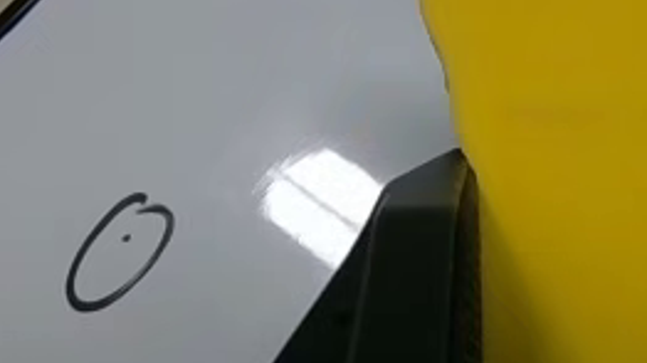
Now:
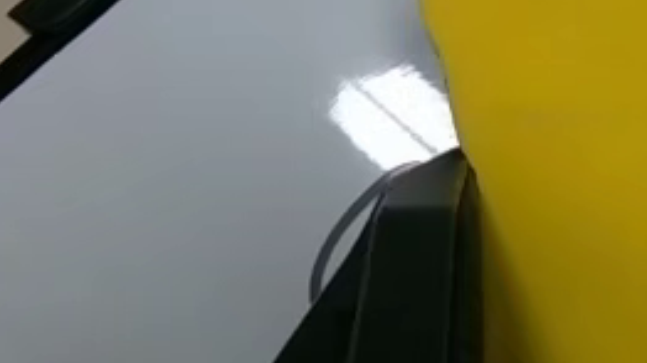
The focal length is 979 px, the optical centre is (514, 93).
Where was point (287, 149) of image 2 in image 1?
[55, 196]
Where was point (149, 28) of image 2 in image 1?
out of view
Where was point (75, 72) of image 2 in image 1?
out of view
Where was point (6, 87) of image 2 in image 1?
out of view
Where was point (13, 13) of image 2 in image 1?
out of view
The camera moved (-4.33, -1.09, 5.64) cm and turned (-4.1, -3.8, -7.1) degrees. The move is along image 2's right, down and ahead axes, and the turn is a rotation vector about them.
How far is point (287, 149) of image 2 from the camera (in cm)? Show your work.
In image 1: (55, 196)
Lens distortion: small
Without the rotation = (55, 196) rotated by (4.1, 3.8, 7.1) degrees = (128, 72)
Parallax in x = 128 - 287 = -159 px
Pixels from centre = 128 - 514 = -386 px
Depth = (focal length * move right - pixels from centre * move ahead) / parallax = (979 * (-4.33) - (-386) * 5.64) / (-159) = (-4239.07 - (-2177.04)) / (-159) = -2062.03 / (-159) = 13.0 cm
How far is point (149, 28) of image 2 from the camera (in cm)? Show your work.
In image 1: out of view, so can't triangulate
Depth ≈ 13.7 cm
